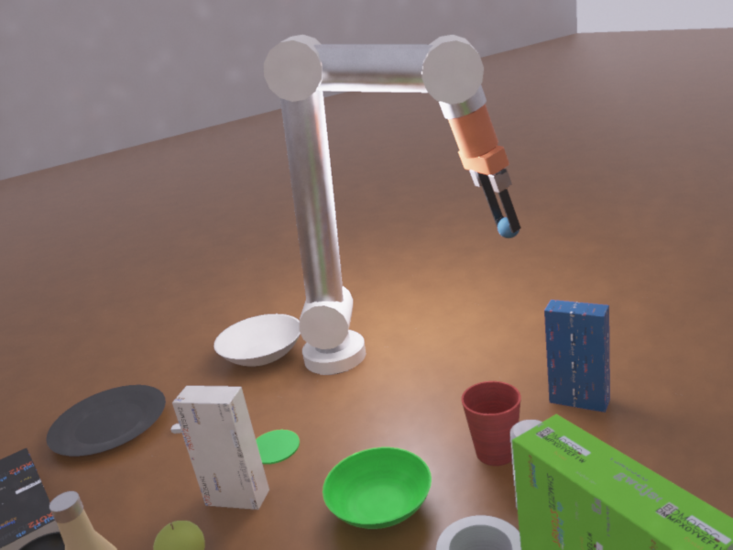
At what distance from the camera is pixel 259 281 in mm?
1799

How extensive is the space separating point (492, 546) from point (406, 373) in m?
0.46

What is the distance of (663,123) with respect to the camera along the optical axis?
8.630 ft

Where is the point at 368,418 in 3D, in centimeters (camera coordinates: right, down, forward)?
(0.4, 24.9, 116.3)

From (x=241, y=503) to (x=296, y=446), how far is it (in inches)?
5.71

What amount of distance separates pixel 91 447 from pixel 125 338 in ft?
1.48

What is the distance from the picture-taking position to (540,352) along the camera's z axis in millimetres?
1270

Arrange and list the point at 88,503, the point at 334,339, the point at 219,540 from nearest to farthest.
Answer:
the point at 219,540 < the point at 88,503 < the point at 334,339

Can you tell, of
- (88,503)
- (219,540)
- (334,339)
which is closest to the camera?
(219,540)

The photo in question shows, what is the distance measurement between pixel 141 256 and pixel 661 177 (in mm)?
1646

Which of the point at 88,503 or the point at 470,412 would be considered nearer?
the point at 470,412

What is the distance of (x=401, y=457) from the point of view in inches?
39.70

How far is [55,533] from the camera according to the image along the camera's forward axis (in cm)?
97.6

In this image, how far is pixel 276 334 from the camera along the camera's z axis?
4.846ft

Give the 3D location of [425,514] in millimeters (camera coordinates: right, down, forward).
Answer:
(83, 335, 937)

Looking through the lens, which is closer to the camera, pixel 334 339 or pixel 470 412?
pixel 470 412

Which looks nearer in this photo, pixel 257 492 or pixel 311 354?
pixel 257 492

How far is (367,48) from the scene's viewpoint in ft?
3.56

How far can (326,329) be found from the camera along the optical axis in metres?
1.28

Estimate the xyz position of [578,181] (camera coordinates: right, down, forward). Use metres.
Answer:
(0.679, -0.298, 2.143)

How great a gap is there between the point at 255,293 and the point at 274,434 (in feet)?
2.07

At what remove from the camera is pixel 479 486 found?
97.1 centimetres

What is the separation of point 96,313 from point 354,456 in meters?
1.05
